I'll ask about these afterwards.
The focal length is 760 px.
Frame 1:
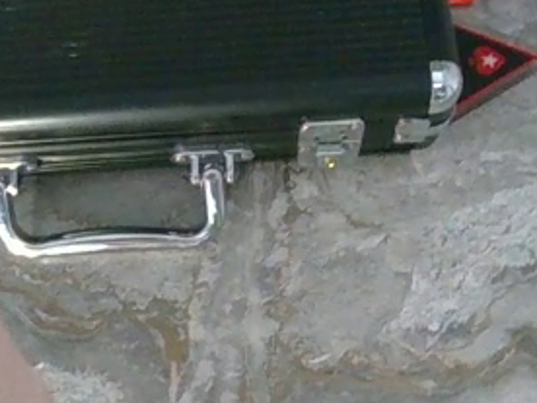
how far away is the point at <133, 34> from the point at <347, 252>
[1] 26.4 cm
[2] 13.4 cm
[2] 13.4 cm
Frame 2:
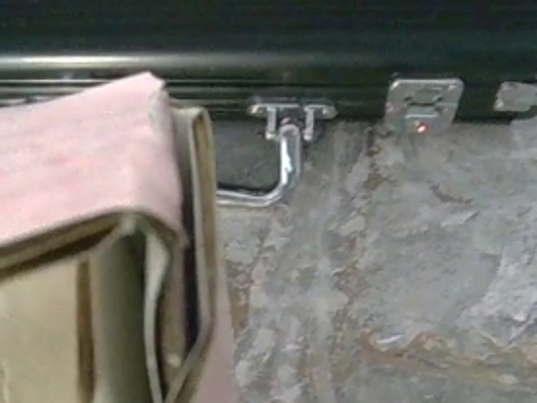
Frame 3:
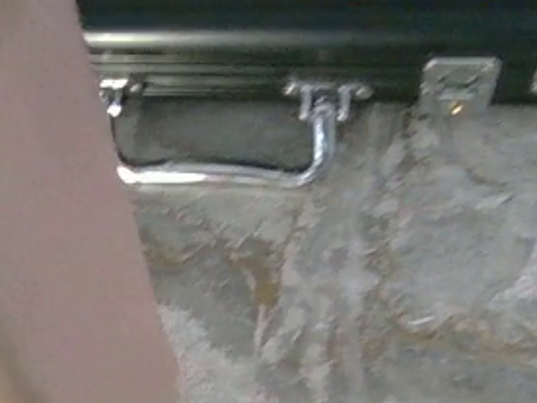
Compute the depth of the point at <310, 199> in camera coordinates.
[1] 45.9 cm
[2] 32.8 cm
[2] 32.8 cm
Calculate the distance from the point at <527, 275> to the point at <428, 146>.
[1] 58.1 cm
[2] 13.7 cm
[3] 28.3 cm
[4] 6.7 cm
[4] 6.7 cm
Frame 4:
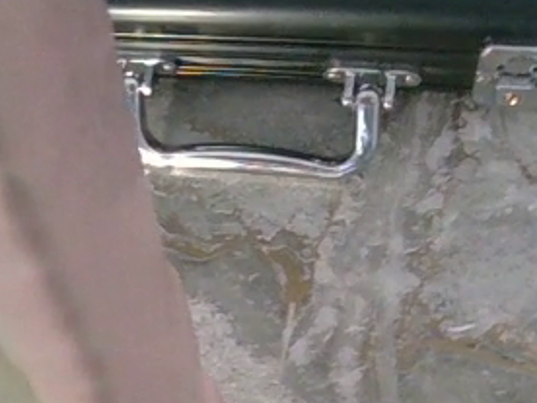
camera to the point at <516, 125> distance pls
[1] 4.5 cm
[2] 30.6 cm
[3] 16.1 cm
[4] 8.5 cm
[2] 30.6 cm
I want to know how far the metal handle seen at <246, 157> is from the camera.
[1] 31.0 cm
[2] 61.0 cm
[1] 31.0 cm
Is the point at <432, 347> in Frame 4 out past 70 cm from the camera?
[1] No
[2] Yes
[1] No
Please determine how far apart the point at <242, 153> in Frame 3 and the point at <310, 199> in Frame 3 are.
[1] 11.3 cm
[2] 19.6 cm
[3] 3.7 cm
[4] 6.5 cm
[3] 3.7 cm
